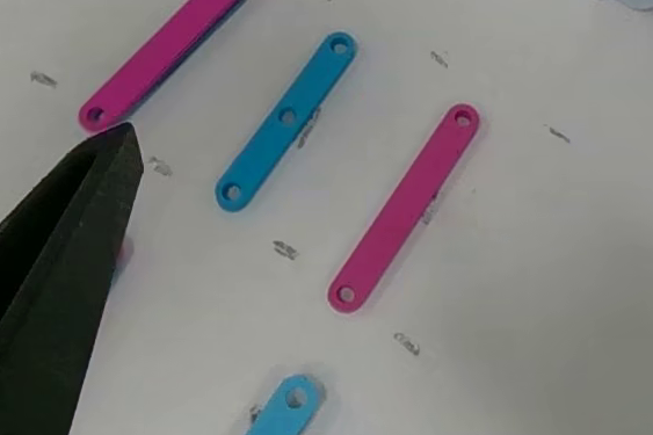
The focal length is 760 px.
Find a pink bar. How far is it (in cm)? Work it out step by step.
Location: (415, 193)
Opposite edges: (336, 310), (471, 107)
Size in pixels = sqrt((471 - 336)**2 + (310 - 107)**2) = 244 px
Actual size ~ 13.0 cm
Distance from the camera = focal length * actual size / size in pixels = 760 * 13.0 / 244 = 40.5 cm
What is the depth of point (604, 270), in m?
0.379
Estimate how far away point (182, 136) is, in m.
0.409
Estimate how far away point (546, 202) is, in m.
0.393
